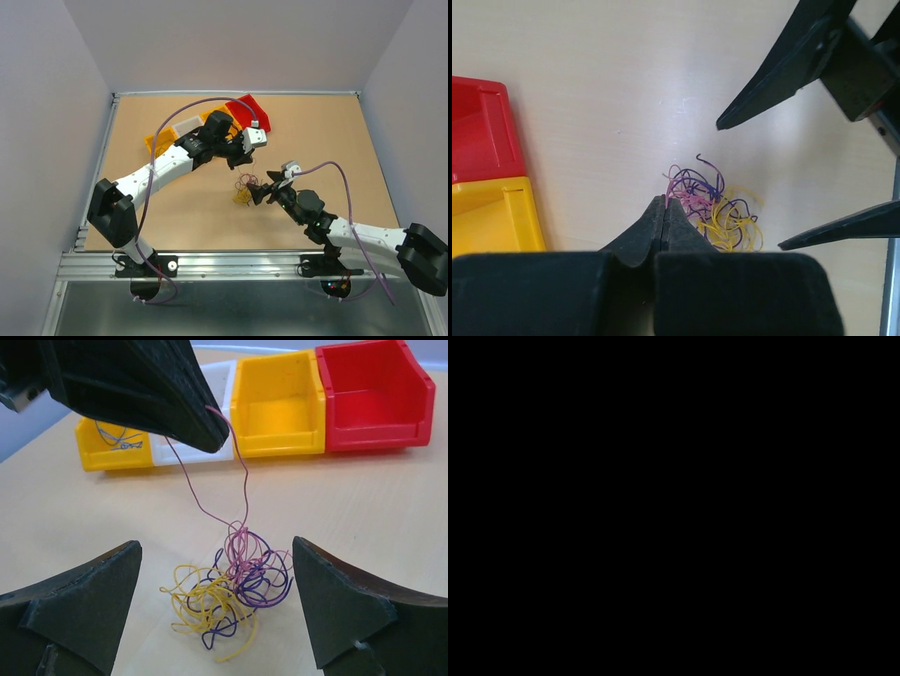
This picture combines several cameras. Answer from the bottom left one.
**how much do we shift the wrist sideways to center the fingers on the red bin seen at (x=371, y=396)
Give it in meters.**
Right 0.242 m.

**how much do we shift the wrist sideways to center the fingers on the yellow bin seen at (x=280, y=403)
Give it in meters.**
Right 0.102 m.

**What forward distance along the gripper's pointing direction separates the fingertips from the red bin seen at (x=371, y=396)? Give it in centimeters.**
Roughly 34.2 cm.

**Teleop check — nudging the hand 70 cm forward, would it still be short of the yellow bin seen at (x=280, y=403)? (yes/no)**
No.

